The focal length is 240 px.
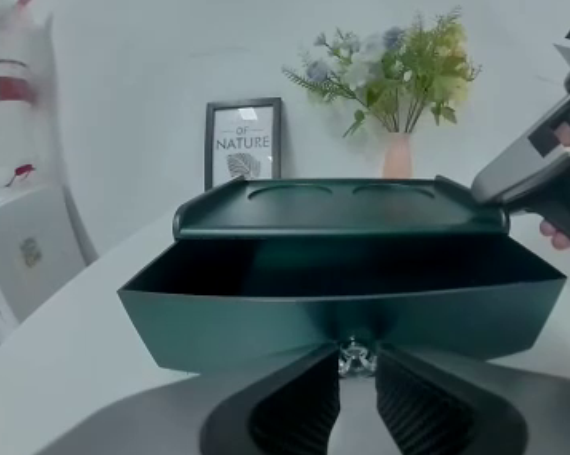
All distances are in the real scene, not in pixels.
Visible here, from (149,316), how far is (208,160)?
0.40 metres

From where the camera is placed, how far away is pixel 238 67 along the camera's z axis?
1.458 feet

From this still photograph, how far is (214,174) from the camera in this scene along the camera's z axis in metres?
0.48

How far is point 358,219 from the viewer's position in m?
0.16

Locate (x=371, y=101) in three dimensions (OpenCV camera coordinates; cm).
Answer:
(12.6, -20.0, 33.2)

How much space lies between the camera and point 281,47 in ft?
1.36

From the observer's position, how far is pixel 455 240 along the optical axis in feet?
0.44

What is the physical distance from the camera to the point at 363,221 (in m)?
0.16

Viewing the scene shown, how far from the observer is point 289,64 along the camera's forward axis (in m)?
0.43

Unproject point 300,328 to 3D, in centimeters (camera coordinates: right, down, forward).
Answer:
(0.7, 5.1, 11.8)

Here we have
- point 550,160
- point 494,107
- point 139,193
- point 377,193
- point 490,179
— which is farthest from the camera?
point 139,193

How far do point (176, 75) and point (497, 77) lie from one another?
0.70 metres

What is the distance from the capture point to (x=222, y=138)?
476 mm

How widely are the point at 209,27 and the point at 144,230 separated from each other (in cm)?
41.3

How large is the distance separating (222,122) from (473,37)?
563 mm

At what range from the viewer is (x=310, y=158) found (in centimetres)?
49.1

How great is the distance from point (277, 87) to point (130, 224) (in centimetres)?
49.7

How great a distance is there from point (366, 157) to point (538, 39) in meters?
0.55

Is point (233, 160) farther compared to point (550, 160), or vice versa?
point (233, 160)

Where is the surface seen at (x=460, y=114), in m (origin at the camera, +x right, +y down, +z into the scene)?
(0.364, -0.252, 0.396)

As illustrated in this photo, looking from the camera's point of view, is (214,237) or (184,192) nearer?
(214,237)

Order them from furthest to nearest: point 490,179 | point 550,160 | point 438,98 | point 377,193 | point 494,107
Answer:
point 494,107, point 438,98, point 377,193, point 490,179, point 550,160
